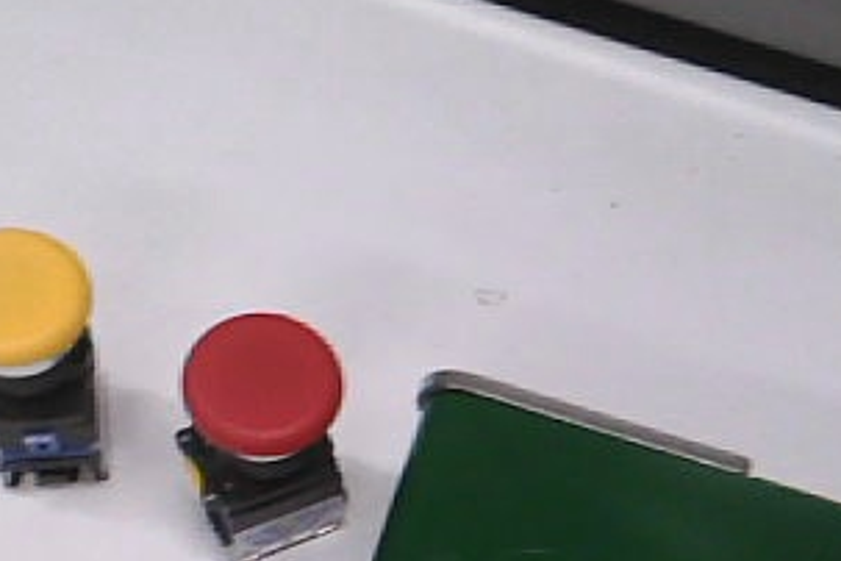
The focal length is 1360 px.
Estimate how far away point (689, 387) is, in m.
0.417
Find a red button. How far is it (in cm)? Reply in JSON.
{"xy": [262, 379], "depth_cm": 32.2}
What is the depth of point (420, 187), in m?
0.440
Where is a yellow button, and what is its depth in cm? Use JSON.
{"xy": [9, 295], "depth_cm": 32.5}
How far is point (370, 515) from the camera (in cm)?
39.1
